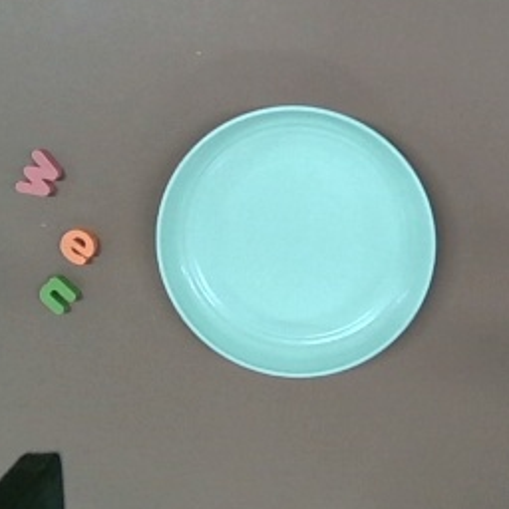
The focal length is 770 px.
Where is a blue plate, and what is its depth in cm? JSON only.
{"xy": [295, 223], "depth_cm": 56.4}
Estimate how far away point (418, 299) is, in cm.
55.4
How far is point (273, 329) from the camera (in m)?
0.58
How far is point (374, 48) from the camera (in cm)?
54.2
